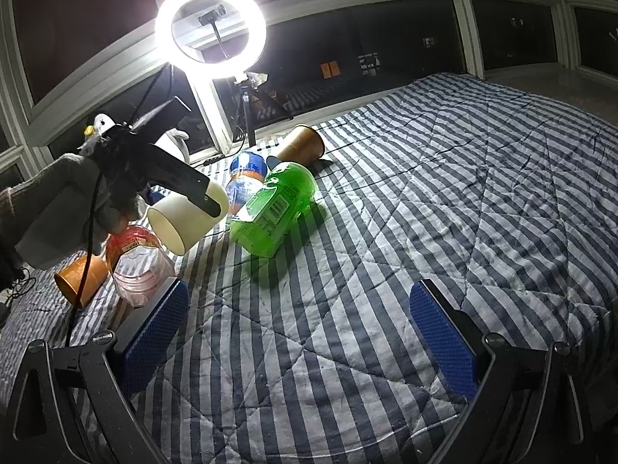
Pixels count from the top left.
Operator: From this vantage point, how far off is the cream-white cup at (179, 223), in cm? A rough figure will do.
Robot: About 31cm from the camera.
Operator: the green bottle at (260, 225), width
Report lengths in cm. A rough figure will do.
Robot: Maybe 6cm.
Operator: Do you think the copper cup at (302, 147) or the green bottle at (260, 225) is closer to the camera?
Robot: The closer one is the green bottle.
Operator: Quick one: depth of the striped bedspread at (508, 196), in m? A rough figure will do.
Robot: That's 0.26m.
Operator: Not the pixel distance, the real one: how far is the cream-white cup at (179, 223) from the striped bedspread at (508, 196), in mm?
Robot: roughly 396mm
